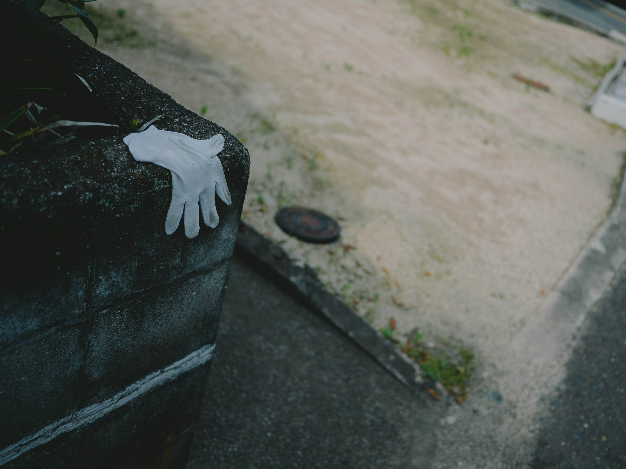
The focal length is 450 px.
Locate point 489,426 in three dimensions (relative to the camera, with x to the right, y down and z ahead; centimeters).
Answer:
(128, 140, 326)

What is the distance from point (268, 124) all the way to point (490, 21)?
11.9 m

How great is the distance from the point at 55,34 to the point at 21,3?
19 cm

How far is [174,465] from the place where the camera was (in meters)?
2.24

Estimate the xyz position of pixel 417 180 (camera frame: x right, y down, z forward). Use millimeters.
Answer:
(1351, -697, 5812)

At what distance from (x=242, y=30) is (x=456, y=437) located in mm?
7624

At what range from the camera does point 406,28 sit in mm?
11273

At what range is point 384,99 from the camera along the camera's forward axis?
25.2 feet

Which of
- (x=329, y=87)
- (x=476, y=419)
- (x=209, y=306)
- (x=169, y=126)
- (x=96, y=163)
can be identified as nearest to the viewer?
(x=96, y=163)

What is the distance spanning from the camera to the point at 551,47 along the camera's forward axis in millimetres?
13750

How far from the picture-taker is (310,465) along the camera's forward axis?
2.58 metres

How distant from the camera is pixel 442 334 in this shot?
3.83m

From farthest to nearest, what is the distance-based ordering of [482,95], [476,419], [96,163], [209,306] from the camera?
[482,95]
[476,419]
[209,306]
[96,163]

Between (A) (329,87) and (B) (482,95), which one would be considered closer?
(A) (329,87)

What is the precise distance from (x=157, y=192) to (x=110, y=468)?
127 cm

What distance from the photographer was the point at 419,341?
12.1 ft

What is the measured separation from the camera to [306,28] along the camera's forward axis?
930 centimetres

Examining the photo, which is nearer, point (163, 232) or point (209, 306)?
point (163, 232)

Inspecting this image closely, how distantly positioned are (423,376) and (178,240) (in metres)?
2.50

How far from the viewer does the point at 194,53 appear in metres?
6.75

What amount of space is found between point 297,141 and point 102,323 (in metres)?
4.54

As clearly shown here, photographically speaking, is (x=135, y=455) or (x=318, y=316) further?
(x=318, y=316)

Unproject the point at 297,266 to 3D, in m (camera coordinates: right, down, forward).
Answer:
(-0.13, 0.27, 3.73)
